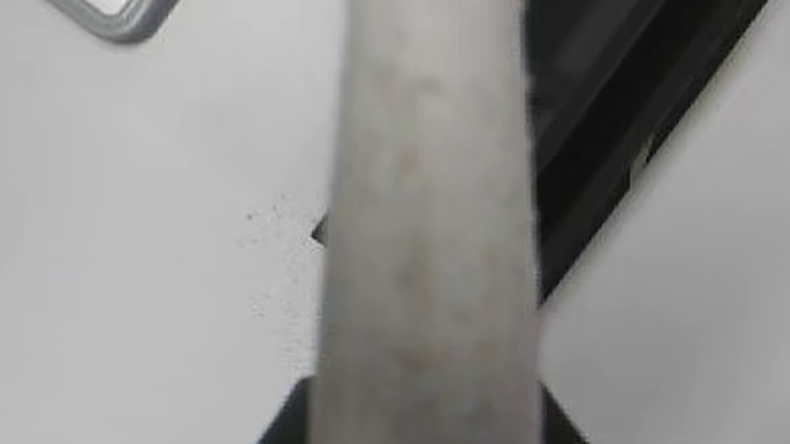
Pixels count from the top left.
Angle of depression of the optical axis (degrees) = 82
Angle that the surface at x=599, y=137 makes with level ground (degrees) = 8
